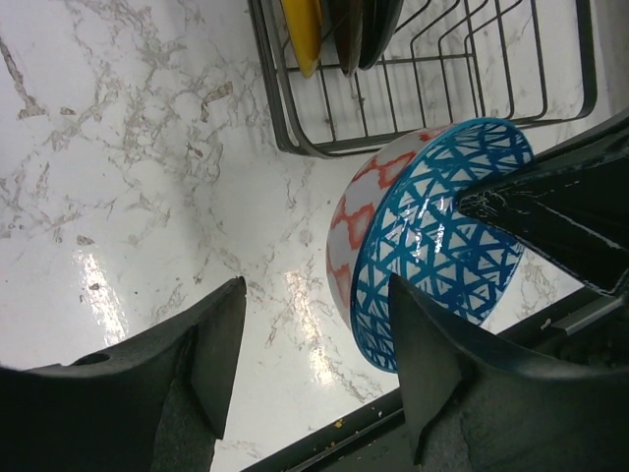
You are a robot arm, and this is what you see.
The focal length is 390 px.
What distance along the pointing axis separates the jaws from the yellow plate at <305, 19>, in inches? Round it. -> around 6 in
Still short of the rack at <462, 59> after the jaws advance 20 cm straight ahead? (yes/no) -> yes
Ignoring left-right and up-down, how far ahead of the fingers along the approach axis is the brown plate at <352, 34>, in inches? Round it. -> around 6 in
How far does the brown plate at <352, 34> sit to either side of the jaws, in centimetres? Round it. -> 2 cm right
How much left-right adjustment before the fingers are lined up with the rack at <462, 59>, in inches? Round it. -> 6 in right
